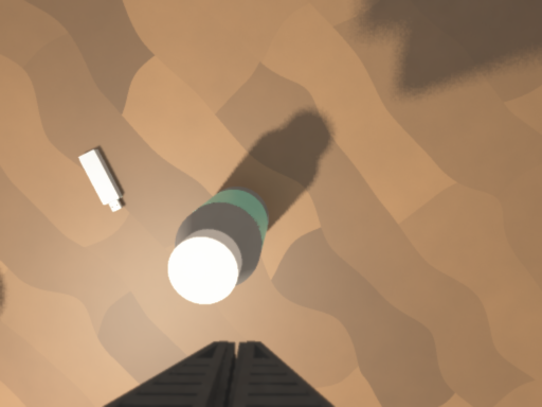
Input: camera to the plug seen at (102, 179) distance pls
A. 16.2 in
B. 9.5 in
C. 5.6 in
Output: B
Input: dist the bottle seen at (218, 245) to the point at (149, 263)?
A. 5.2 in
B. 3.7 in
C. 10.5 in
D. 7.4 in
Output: A
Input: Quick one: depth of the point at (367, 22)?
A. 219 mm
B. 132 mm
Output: A
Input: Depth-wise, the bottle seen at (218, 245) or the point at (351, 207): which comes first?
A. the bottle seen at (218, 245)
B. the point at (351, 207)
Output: A
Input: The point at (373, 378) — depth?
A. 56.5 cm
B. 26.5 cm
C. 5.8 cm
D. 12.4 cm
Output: B
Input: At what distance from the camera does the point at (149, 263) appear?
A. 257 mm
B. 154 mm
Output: A
